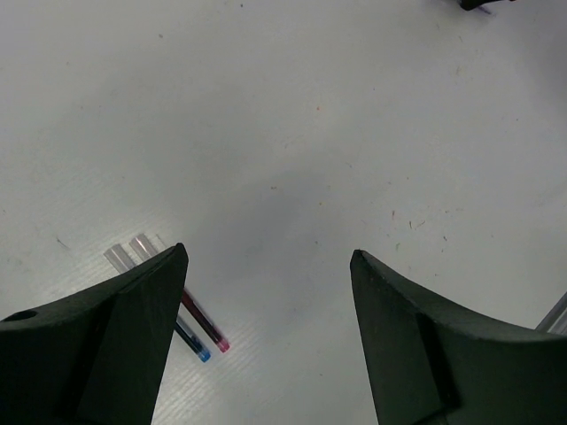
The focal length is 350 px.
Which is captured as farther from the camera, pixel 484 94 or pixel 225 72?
pixel 484 94

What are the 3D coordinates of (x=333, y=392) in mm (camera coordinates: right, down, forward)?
(56, 193, 373)

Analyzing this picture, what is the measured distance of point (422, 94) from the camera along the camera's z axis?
1.435ft

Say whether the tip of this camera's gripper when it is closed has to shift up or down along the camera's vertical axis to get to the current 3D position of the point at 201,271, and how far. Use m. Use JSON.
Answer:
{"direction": "down", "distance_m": 0.039}

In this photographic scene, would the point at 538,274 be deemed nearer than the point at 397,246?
No

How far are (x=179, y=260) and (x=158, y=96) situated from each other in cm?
26.4

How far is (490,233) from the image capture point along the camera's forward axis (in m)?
0.45

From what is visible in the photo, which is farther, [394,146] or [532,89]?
[532,89]

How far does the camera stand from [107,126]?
0.33m

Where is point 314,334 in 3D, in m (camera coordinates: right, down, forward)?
(0.035, 0.129, 0.373)

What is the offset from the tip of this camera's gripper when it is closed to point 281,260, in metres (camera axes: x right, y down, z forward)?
(0.005, 0.031, 0.220)

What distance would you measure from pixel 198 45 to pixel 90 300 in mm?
345

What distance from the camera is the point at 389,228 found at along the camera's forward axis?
408mm

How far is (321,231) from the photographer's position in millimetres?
384

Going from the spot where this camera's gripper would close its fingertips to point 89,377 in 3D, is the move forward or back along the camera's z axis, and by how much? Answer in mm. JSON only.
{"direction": "back", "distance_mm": 75}

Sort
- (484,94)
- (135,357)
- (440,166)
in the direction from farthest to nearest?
(484,94) > (440,166) > (135,357)

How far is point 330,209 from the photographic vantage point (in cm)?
39.0

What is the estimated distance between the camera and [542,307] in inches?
18.25

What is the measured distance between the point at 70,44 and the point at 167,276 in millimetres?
321

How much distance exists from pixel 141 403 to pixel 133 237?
0.825ft

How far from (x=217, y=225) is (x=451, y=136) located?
1.044ft

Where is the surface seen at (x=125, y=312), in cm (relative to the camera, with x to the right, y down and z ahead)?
(-4.1, 2.6, 9.1)

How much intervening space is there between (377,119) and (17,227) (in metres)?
0.39

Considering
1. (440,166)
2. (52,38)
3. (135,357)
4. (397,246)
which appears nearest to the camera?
(135,357)

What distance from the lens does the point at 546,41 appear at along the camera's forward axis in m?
0.51

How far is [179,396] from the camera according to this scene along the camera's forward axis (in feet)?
1.08

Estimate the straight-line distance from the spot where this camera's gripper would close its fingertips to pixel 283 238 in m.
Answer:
0.22
